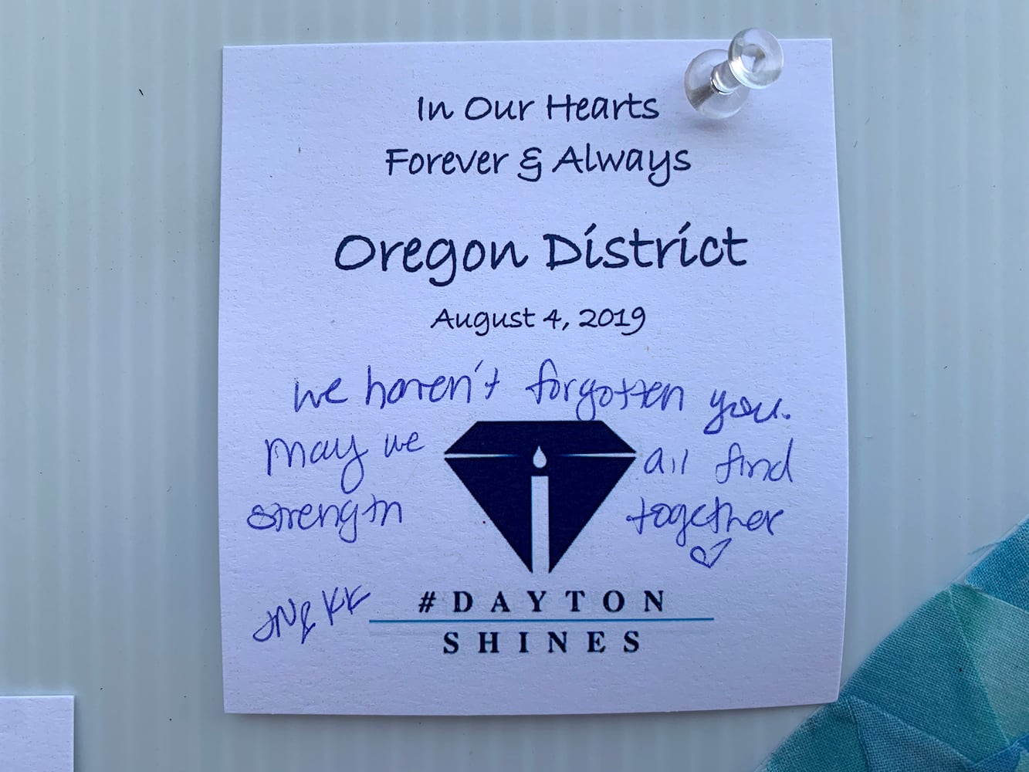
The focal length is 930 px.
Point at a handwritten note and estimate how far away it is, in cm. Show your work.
Location: (527, 380)
Edge pixels: (460, 45), (594, 709)
Size in the image = √((594 − 460)² + (709 − 45)²) = 677 px
Real size ≈ 10.0 cm
Distance = focal length × real size / size in the image = 930 × 10.0 / 677 = 13.7 cm
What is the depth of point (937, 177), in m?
0.140
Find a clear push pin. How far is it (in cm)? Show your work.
Location: (732, 73)
Edge pixels: (689, 103), (778, 42)
Size in the image = √((778 − 689)² + (103 − 42)²) = 108 px
Real size ≈ 1.5 cm
Distance = focal length × real size / size in the image = 930 × 1.5 / 108 = 12.9 cm
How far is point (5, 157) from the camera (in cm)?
14.0
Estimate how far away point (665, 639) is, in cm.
13.6
